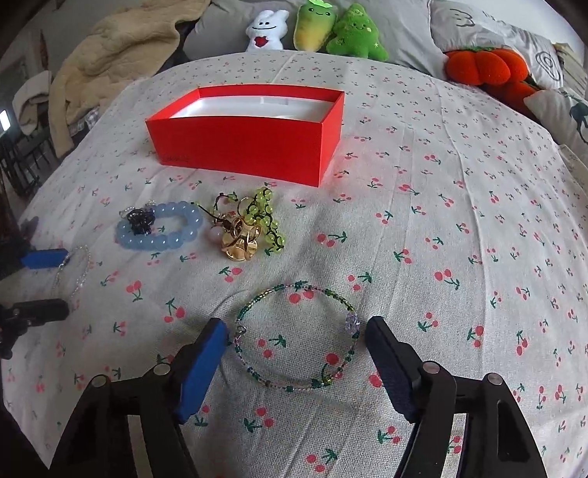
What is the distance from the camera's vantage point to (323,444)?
7.1 cm

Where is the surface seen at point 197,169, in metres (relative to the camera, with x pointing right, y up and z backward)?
(-0.092, 0.068, -0.210)

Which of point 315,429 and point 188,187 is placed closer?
point 315,429

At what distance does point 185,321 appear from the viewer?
11.3 centimetres

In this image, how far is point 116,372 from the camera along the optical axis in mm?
88

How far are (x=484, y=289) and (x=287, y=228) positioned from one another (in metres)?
0.139

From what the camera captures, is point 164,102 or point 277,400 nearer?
point 277,400

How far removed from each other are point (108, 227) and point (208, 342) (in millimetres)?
163

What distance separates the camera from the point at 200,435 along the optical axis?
7.4 cm

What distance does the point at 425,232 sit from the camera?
14.9 cm

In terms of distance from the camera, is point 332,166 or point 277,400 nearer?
point 277,400

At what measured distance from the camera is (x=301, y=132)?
15.4 centimetres

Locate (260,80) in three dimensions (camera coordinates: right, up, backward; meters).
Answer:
(-0.062, 0.294, -0.369)

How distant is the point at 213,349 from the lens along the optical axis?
3.53 inches

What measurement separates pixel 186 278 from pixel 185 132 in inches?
5.17

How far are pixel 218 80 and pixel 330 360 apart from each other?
503mm

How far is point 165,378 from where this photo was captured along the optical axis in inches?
2.43
